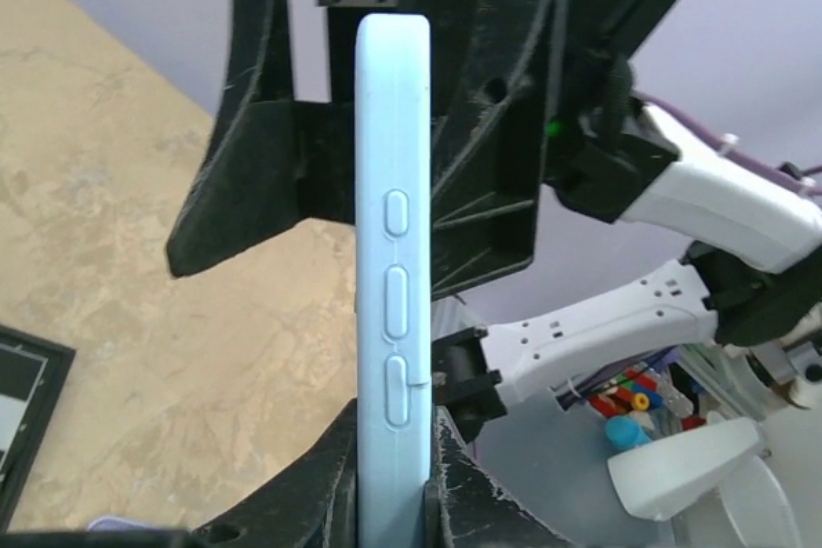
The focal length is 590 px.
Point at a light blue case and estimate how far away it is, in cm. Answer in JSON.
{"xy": [391, 33], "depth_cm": 9.4}
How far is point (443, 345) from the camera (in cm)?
55.1
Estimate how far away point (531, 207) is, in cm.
21.1
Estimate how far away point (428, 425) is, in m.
0.096
